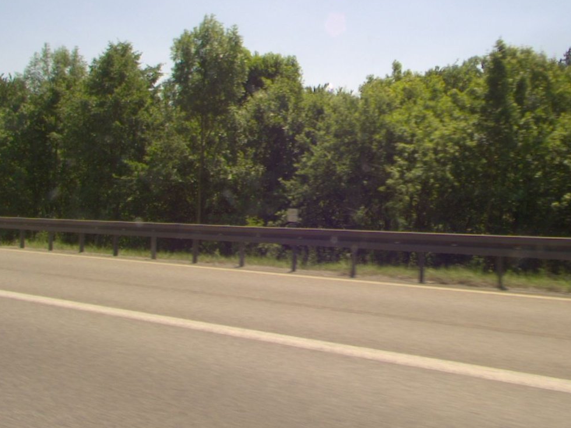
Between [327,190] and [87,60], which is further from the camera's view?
[87,60]

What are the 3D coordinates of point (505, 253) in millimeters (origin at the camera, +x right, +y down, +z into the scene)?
(3369, 573, 8626)

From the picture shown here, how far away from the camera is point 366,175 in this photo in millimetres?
16530

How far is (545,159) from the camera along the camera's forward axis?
1702 centimetres

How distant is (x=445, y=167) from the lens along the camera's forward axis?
15751mm

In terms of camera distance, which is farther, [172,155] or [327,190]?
[172,155]

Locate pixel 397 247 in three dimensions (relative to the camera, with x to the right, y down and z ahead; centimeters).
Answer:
(190, 54, 962)

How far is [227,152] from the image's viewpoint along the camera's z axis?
1897 centimetres

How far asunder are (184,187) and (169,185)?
2.06ft

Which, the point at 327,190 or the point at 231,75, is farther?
the point at 231,75

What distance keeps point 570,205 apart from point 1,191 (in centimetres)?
2502

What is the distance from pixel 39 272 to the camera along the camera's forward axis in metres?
10.8

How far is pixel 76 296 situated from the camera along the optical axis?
821 cm

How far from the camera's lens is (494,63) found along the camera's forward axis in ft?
48.9

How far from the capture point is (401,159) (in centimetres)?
1563

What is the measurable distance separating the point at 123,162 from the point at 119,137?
2.69 meters

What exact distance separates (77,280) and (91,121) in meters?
17.5

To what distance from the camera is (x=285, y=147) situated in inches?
807

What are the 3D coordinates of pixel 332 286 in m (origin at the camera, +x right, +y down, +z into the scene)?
(0.75, 1.08, 8.96)

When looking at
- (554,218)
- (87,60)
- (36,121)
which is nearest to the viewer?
(554,218)

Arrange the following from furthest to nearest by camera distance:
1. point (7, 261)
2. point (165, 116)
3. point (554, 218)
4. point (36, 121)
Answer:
point (36, 121) > point (165, 116) > point (554, 218) > point (7, 261)

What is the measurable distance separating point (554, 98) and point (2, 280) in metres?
15.0

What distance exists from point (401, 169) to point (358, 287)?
26.1 feet
